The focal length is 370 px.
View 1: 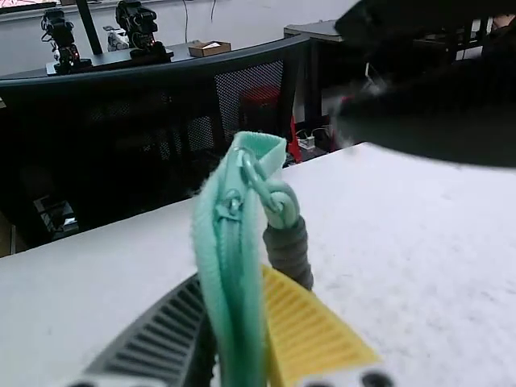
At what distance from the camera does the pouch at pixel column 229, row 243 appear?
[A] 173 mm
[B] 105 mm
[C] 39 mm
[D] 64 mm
B
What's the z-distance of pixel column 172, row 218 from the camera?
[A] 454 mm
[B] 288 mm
A
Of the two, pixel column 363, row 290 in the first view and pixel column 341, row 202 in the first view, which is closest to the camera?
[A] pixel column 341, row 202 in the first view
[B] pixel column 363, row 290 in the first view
B
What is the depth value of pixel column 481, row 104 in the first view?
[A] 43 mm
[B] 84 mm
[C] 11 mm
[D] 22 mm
B
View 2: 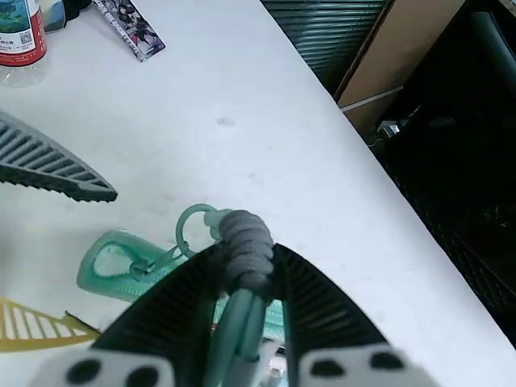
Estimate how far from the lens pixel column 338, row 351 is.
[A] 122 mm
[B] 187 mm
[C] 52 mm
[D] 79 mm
D
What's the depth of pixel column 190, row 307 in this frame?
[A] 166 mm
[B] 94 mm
B
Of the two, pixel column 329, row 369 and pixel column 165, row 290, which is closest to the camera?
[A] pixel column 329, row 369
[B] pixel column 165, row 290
A
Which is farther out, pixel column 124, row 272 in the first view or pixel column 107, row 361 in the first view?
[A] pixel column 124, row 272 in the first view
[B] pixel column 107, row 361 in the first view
A
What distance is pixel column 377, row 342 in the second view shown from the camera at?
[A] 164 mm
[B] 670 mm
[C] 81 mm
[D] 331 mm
C
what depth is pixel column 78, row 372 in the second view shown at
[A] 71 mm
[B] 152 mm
A
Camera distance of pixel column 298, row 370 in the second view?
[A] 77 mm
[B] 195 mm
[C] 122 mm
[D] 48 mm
A
